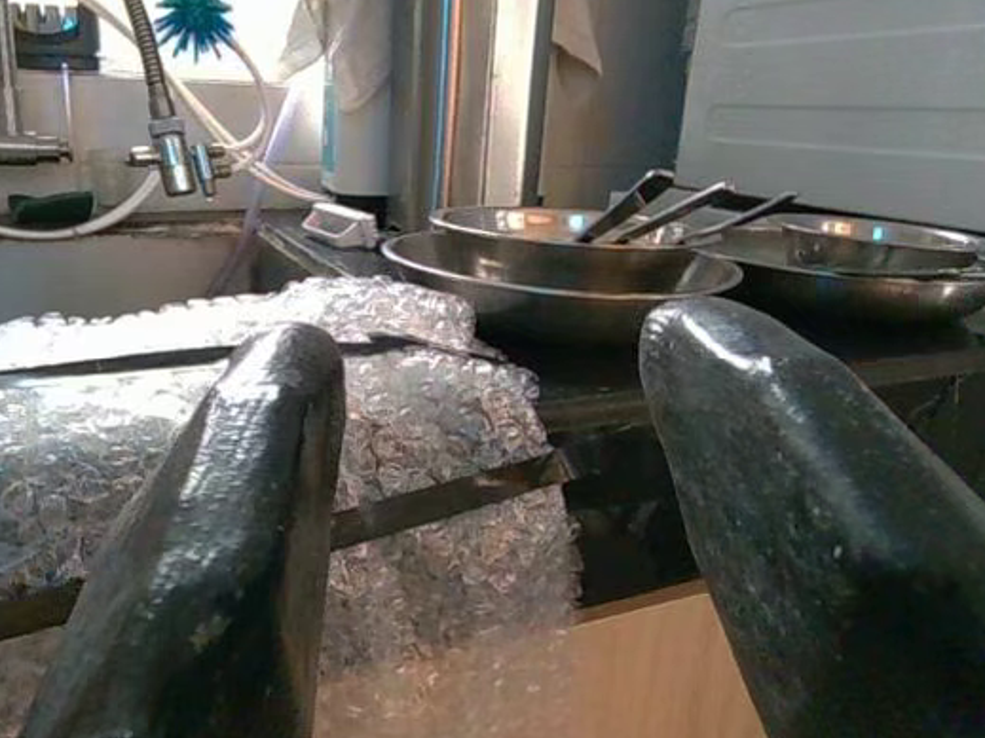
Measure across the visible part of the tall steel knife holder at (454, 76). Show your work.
Real size ≈ 12.0 cm
Endpoints: (393, 73), (546, 82)
Apparent size = √((546 - 393)² + (82 - 73)²) = 153 px
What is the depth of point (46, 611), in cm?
21.2
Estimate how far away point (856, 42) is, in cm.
57.4
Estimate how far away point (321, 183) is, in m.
0.73
